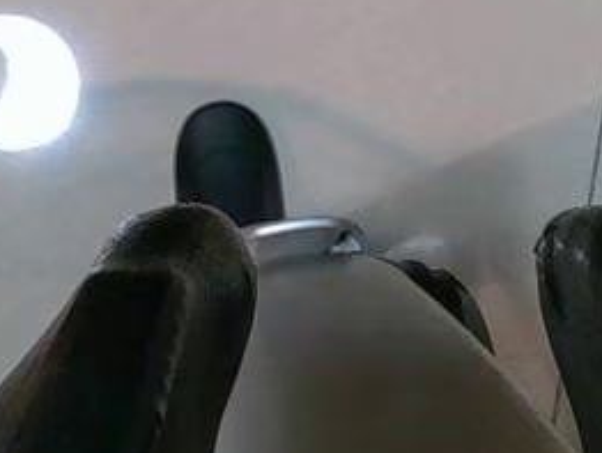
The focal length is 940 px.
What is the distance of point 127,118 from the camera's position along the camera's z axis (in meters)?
0.64

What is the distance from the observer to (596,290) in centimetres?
8.8

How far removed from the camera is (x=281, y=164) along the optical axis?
661 millimetres

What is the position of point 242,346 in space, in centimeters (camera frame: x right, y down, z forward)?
(-0.6, 1.3, 10.2)

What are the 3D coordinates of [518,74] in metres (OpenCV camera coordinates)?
(0.155, -0.109, 0.662)

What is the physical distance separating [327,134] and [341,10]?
0.287 feet

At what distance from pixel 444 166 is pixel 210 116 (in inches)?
6.72

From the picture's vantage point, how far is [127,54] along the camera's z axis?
63.6 centimetres

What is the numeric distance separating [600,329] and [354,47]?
58.0 cm

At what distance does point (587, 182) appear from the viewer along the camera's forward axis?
677 millimetres

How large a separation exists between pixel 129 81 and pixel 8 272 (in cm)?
15.5

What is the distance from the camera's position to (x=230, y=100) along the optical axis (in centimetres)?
65.0

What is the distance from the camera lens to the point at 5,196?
64.3cm

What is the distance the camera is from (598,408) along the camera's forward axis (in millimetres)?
90

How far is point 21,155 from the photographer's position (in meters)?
0.64

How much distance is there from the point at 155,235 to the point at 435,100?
1.939 ft

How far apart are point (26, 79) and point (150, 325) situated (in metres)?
0.59

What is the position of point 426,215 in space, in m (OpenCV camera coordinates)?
(0.090, -0.009, 0.674)
